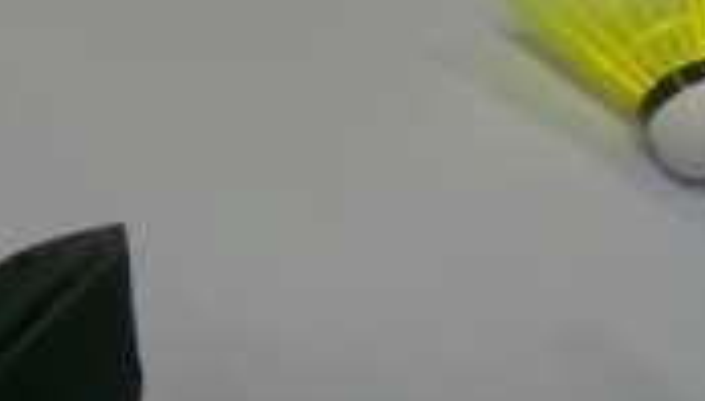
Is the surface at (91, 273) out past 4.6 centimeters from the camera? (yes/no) Yes.
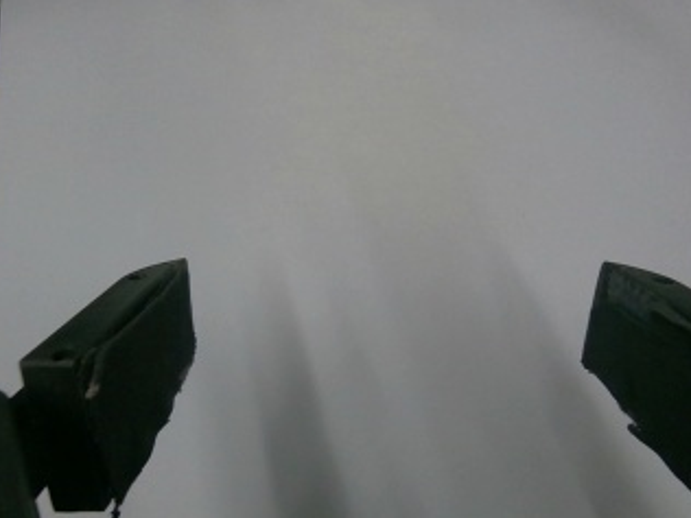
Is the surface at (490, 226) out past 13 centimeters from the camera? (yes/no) Yes.
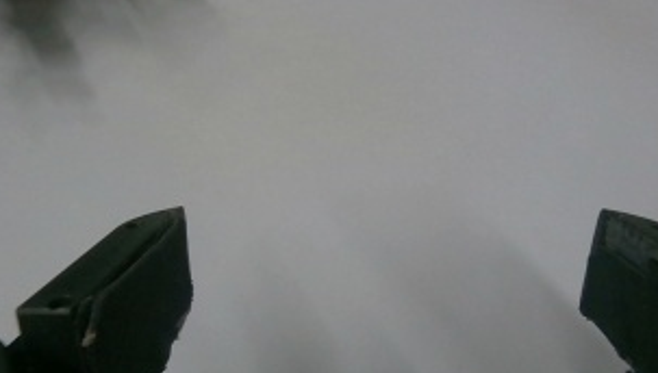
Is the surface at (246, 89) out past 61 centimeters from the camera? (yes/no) No.
